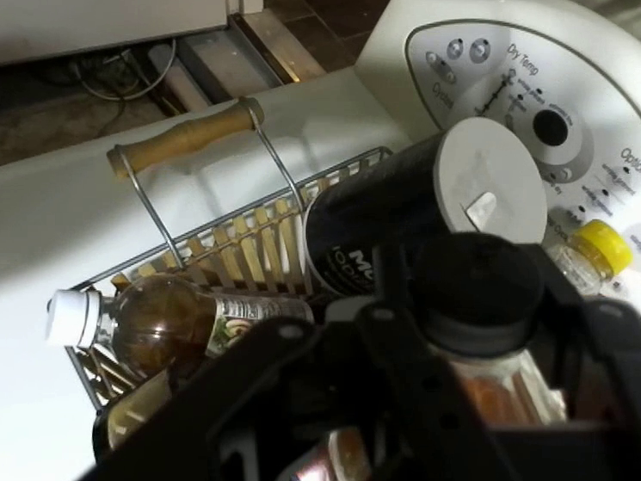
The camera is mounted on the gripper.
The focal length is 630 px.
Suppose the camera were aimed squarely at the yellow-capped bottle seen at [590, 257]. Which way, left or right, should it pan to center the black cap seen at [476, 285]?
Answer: left
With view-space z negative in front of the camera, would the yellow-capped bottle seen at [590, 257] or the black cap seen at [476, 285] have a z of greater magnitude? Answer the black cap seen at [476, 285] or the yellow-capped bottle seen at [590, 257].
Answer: the yellow-capped bottle
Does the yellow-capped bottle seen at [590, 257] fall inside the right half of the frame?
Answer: yes
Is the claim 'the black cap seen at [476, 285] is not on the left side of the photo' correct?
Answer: yes
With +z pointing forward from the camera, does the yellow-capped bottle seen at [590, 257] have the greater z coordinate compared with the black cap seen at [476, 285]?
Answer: yes
